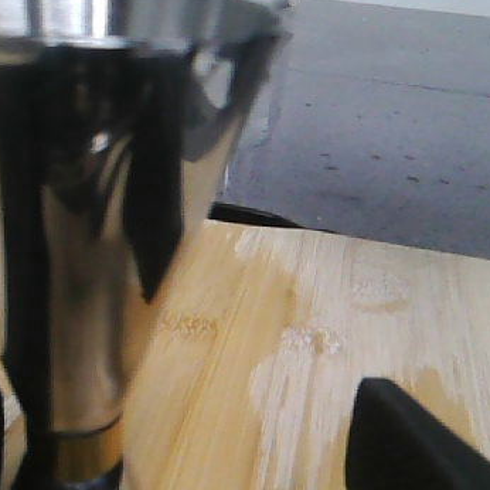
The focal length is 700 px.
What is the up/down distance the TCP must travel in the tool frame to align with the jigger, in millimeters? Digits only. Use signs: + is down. -59
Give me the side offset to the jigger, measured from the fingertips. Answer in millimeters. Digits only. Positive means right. -10
